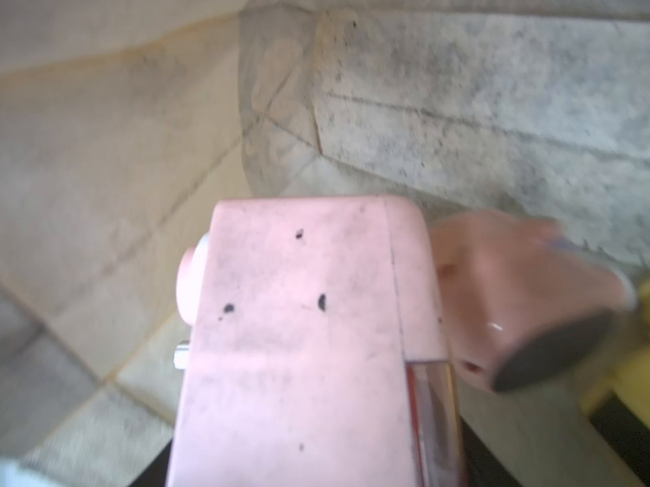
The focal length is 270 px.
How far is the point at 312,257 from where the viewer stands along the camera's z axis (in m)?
0.072

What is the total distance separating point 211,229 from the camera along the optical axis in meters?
0.077

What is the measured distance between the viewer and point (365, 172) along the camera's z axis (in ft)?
0.705

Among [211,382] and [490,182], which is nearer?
[211,382]

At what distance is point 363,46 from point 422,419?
0.185m

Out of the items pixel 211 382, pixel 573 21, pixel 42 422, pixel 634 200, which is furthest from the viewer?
pixel 634 200

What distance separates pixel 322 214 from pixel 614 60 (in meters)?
0.157

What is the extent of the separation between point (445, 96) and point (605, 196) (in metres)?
0.101

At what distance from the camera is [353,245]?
73 millimetres

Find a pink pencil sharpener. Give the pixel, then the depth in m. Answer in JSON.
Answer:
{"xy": [296, 337], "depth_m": 0.064}

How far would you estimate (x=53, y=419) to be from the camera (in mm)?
98

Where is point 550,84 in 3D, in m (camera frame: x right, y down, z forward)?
(0.114, -0.075, 0.138)

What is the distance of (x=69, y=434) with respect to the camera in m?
0.104

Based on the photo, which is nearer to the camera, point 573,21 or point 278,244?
point 278,244

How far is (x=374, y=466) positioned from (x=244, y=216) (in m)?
0.063

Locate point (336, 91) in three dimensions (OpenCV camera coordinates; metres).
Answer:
(0.008, -0.100, 0.190)

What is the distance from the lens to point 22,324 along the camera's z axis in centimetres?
7.3

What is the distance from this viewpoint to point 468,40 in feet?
0.475
